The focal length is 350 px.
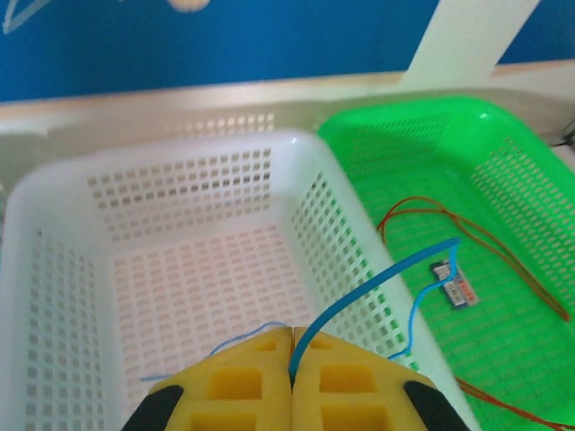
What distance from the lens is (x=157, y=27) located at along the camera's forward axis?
27.1 cm

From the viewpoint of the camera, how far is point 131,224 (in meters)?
0.34

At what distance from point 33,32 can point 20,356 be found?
0.719 ft

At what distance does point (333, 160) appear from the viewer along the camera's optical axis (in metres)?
0.32

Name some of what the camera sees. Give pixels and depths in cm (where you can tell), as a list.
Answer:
- orange cable (423,205)
- green basket (403,145): 43.2 cm
- perforated white basket (181,180): 32.9 cm
- blue cable (360,292)

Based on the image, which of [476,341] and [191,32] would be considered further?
[476,341]

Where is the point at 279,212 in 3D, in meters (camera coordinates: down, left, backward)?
(-0.003, 0.009, -0.390)

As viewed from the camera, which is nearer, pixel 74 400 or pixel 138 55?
pixel 74 400

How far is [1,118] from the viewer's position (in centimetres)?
29.1

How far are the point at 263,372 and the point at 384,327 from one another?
222mm

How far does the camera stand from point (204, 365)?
72mm

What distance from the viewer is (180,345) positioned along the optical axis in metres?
0.31

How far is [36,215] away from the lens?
0.27m

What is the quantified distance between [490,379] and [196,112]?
38.4 cm

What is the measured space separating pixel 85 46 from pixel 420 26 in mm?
298

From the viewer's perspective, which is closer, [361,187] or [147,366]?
[147,366]

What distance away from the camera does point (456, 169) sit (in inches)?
18.52

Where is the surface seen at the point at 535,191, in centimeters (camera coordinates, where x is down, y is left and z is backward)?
(-2.6, -27.9, -39.6)
